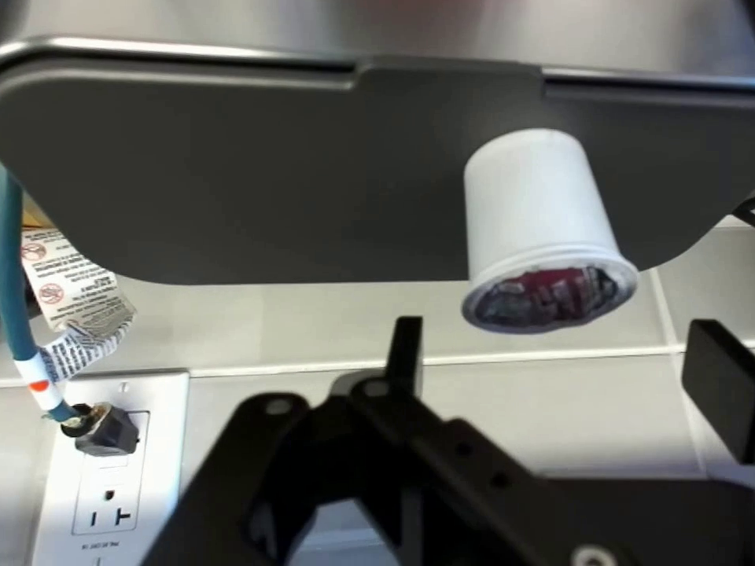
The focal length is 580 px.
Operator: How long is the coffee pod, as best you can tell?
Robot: 5.8 centimetres
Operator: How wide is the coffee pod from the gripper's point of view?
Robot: 3.9 centimetres
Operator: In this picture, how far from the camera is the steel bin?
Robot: 16.8 centimetres
